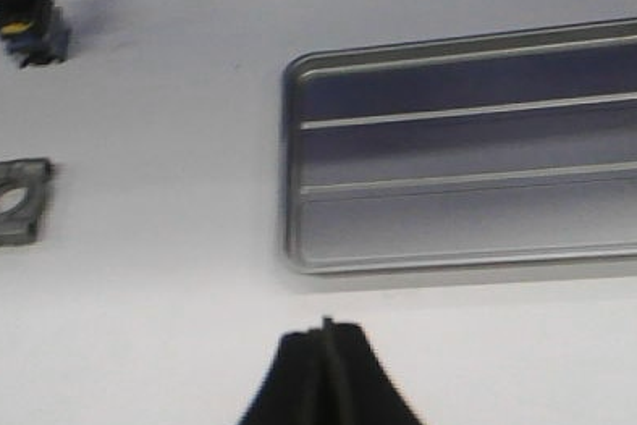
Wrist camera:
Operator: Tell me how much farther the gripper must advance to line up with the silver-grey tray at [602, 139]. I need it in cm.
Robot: 27.8 cm.
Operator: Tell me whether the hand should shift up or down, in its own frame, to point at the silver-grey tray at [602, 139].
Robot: You'd move down.
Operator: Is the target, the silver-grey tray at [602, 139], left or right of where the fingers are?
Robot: That's right.
